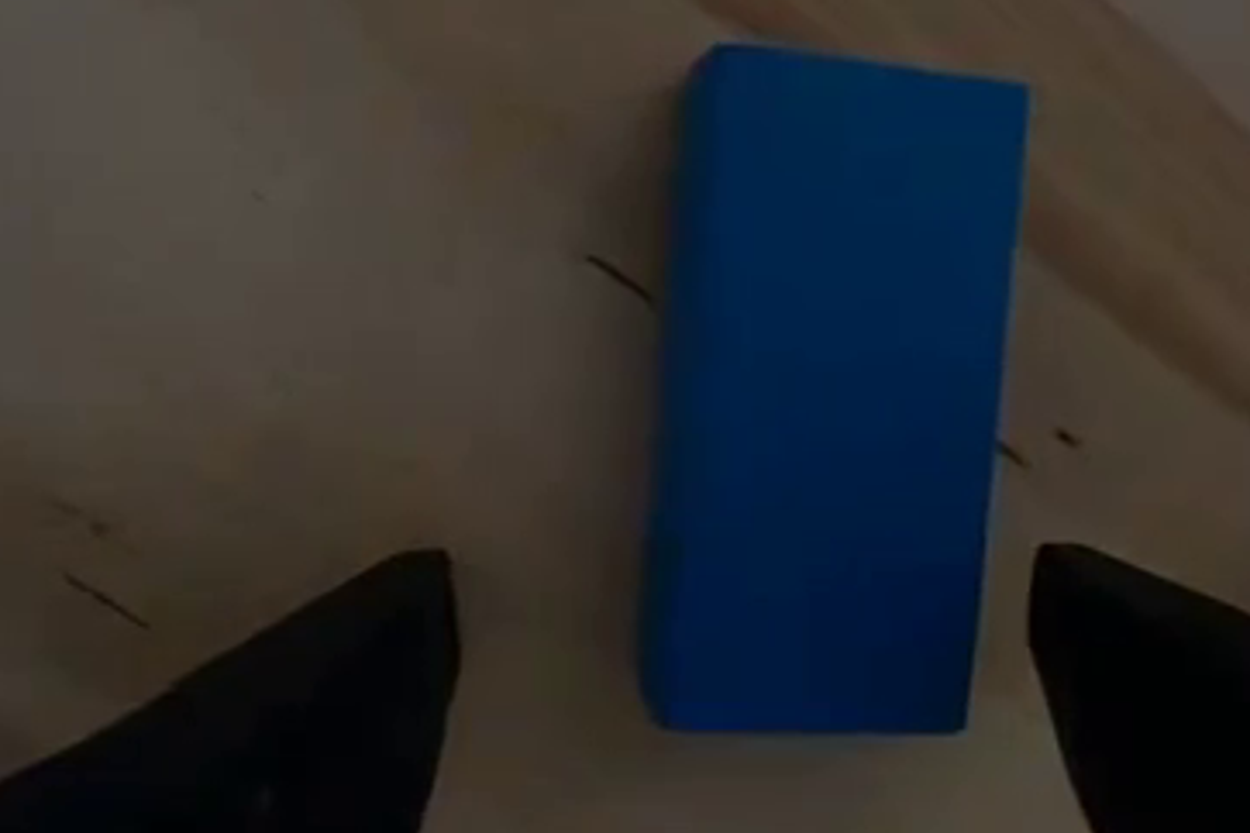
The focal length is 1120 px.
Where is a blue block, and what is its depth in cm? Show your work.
Position in the image: (848, 173)
Opposite edges: (795, 733), (860, 64)
Size in the image = √((860 - 795)² + (733 - 64)²) = 672 px
Physical size ≈ 5.6 cm
Depth = focal length · physical size / size in the image = 1120 · 5.6 / 672 = 9.3 cm
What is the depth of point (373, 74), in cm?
9.7
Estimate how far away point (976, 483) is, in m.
0.096
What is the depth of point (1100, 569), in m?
0.096
